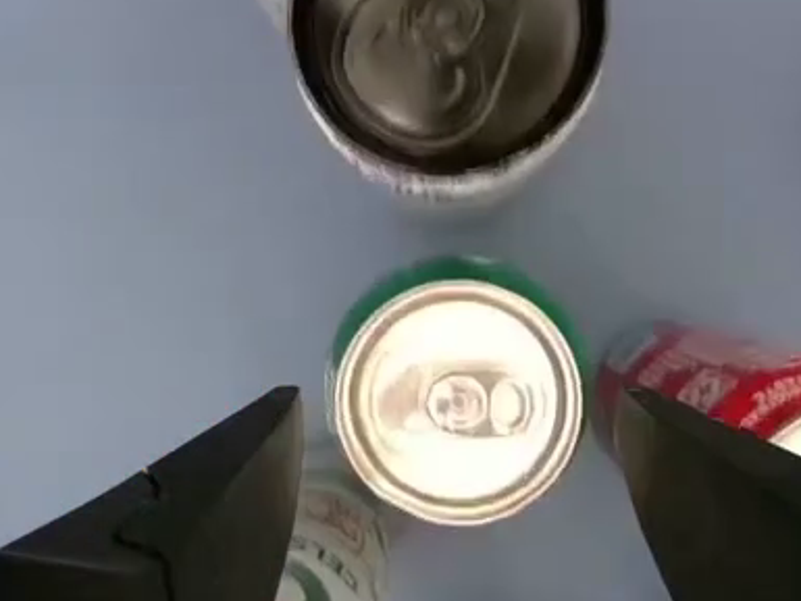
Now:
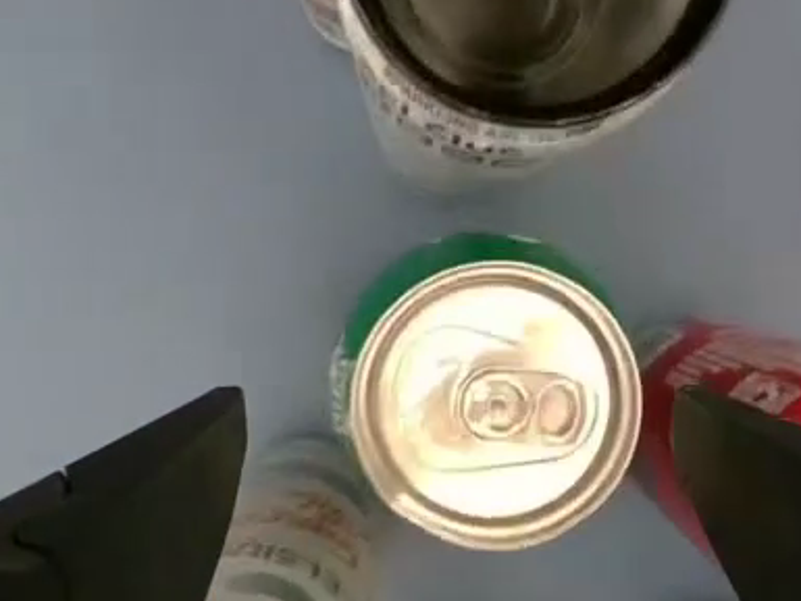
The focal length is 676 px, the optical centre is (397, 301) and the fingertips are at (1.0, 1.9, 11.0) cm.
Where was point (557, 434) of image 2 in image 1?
[511, 426]
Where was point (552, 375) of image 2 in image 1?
[504, 375]
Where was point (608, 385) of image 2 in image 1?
[554, 383]
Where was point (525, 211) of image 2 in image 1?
[500, 228]
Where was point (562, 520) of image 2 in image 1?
[520, 499]
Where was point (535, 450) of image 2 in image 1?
[493, 439]
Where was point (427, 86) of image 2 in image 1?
[370, 149]
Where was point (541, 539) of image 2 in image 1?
[502, 516]
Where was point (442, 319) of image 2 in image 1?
[409, 332]
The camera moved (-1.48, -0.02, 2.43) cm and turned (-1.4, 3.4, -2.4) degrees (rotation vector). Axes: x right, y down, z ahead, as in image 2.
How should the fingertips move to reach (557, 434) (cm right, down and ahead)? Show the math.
Same point in image 1: (511, 426)
Lens distortion: small
Corrected for the turn = (511, 426) rotated by (1.4, -3.4, 2.4) degrees = (465, 412)
Shift in x = 465 − 557 = -92 px
Pixels from centre = 465 − 397 = 68 px
Depth = (focal length × move right − pixels from centre × move ahead) / shift = (676 × (-1.48) − 68 × 2.43) / (-92) = (-1000.48 − 165.24) / (-92) = -1165.72 / (-92) = 12.7 cm
Right of the camera = (x − centre x) × depth / focal length = (557 − 397) × 12.7 / 676 = 3.0 cm
Down from the camera = (y − centre y) × depth / focal length = (434 − 301) × 12.7 / 676 = 2.5 cm
From the fingertips = (right, down, depth) − fingertips = (3.0, 2.5, 12.7) − (1.0, 1.9, 11.0) = (2.0, 0.6, 1.7) cm
Would closing now pinch that exact spot? maybe
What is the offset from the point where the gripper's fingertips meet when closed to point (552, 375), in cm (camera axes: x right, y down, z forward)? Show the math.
Same point in image 1: (504, 375)
Lens distortion: small
Corrected for the turn = (504, 375) rotated by (1.4, -3.4, 2.4) degrees = (460, 361)
Shift in x = 460 − 552 = -92 px
Pixels from centre = 460 − 397 = 63 px
Depth = (focal length × move right − pixels from centre × move ahead) / shift = (676 × (-1.48) − 63 × 2.43) / (-92) = (-1000.48 − 153.09) / (-92) = -1153.57 / (-92) = 12.5 cm
Right of the camera = (x − centre x) × depth / focal length = (552 − 397) × 12.5 / 676 = 2.9 cm
Down from the camera = (y − centre y) × depth / focal length = (375 − 301) × 12.5 / 676 = 1.4 cm
From the fingertips = (right, down, depth) − fingertips = (2.9, 1.4, 12.5) − (1.0, 1.9, 11.0) = (1.9, -0.5, 1.5) cm
Would closing now pinch that exact spot? no
